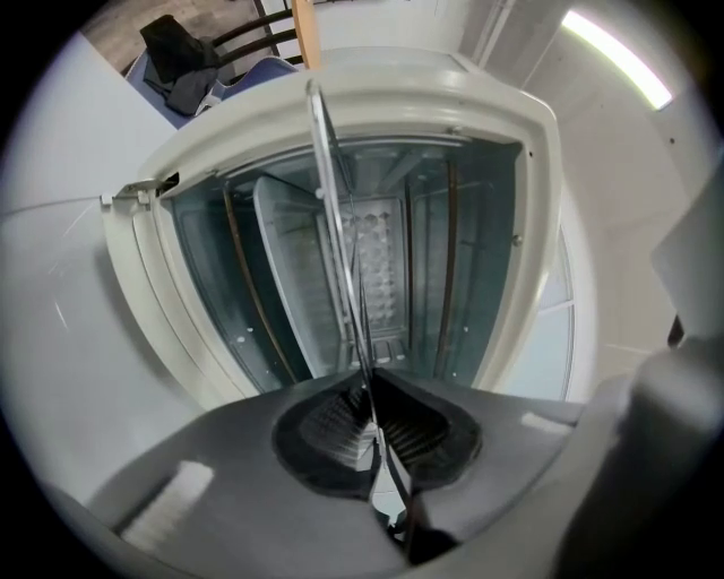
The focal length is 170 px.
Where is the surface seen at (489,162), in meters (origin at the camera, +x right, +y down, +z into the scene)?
(0.079, -0.080, 0.079)

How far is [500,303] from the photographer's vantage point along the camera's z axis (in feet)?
0.332

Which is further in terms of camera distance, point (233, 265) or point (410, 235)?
point (410, 235)

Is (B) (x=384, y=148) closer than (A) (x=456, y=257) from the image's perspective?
Yes

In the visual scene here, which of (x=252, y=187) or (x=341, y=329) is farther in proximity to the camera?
(x=341, y=329)

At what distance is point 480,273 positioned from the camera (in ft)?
0.388

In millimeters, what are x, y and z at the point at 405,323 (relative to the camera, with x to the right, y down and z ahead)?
(93, 84, 378)

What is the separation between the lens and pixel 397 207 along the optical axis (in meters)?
0.285

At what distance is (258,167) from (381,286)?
0.970 ft

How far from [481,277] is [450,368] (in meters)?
0.122

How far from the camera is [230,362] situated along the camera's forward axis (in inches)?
4.29

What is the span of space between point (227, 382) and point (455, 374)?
22.4 centimetres

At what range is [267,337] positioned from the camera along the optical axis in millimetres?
165

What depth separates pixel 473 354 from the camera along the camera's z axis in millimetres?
137

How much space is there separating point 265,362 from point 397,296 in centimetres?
27.0

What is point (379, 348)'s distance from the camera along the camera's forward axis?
1.164ft

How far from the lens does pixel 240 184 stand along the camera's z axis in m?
0.090
